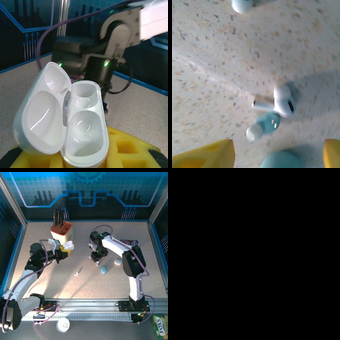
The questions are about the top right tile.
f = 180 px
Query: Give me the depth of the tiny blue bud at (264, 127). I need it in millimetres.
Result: 131
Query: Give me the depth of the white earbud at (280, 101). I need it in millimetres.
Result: 124
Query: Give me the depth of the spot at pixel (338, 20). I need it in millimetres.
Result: 105
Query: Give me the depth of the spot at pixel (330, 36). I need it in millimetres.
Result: 110
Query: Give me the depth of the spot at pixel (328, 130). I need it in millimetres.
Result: 140
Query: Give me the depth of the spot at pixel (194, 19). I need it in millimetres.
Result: 123
